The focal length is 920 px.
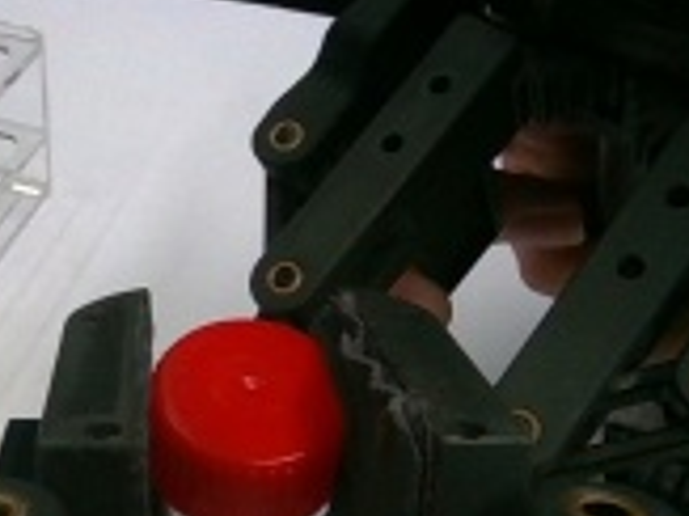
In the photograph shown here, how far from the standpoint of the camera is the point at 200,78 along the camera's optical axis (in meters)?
0.450

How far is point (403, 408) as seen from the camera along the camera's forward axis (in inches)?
3.09

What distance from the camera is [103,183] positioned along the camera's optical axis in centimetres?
38.0

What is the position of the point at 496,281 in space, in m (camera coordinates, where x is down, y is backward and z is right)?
(0.010, -0.370, 0.056)

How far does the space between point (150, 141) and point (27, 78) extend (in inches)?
2.53

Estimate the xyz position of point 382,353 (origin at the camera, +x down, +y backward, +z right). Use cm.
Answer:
(0.9, -8.6, 0.3)

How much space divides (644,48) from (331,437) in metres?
0.072

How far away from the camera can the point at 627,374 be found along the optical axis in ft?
0.376

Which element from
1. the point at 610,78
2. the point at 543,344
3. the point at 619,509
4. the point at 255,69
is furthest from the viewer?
the point at 255,69

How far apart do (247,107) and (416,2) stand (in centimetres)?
30.3

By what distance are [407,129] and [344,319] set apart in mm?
49

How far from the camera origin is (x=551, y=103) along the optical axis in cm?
14.8

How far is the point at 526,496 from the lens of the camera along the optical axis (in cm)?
7.5

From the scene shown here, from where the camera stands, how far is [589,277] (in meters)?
0.118

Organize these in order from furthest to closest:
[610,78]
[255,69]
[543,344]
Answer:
[255,69] > [610,78] > [543,344]

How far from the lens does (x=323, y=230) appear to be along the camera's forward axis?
131mm

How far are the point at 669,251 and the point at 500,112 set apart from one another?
3.8 cm

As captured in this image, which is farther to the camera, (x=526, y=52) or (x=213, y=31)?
(x=213, y=31)

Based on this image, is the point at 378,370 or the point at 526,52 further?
the point at 526,52

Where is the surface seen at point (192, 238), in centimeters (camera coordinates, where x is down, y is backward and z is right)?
(-0.8, -36.2, -6.1)

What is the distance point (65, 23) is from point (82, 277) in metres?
0.193

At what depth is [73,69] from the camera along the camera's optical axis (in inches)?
17.43

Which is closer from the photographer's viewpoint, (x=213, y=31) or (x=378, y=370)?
(x=378, y=370)
